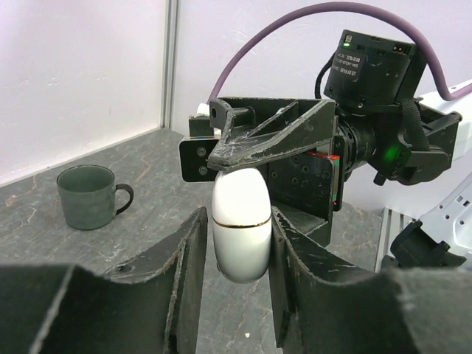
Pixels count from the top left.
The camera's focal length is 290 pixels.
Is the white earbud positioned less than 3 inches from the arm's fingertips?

yes

